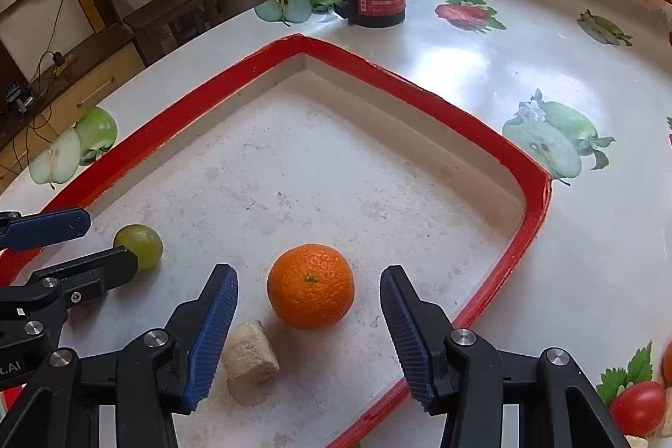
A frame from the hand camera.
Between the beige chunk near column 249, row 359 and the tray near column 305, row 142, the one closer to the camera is the beige chunk.
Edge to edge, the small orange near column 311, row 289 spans 1.4in.
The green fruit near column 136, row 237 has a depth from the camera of 6.5in.
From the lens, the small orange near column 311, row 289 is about 5.0in away.
